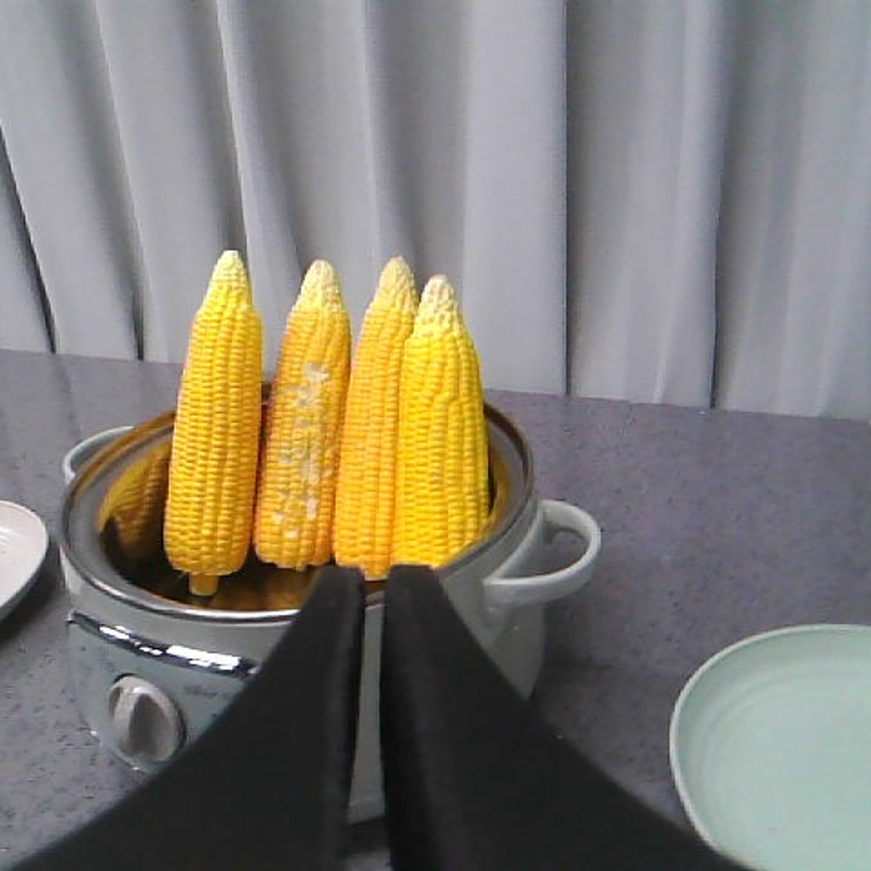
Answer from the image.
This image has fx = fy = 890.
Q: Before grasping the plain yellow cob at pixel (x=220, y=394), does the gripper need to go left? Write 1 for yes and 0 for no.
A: 1
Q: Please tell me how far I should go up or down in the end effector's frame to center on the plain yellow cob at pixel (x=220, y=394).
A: 3.9 inches down
